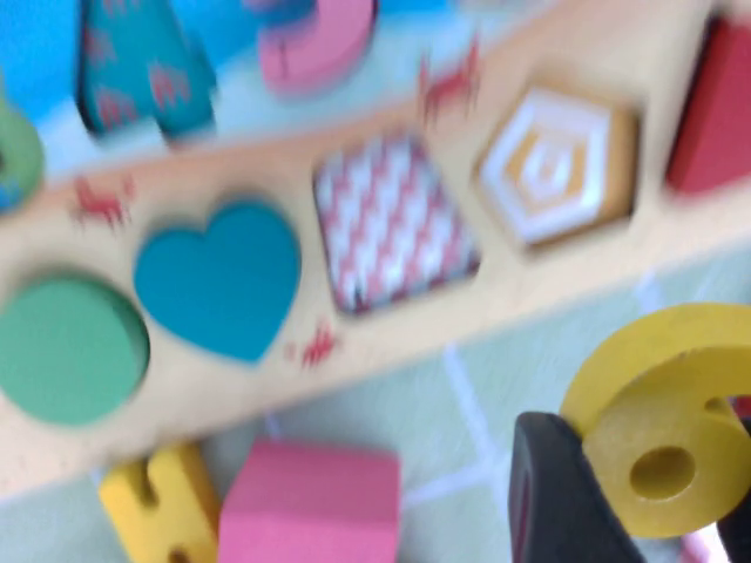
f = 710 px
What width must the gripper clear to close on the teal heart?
About 3.4 centimetres.
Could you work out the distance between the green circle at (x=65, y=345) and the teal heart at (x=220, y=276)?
About 4.0 centimetres.
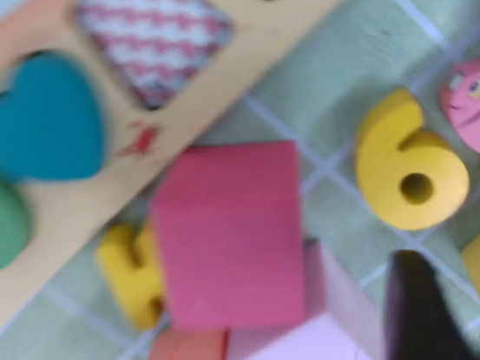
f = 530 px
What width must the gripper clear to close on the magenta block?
About 3.6 centimetres.
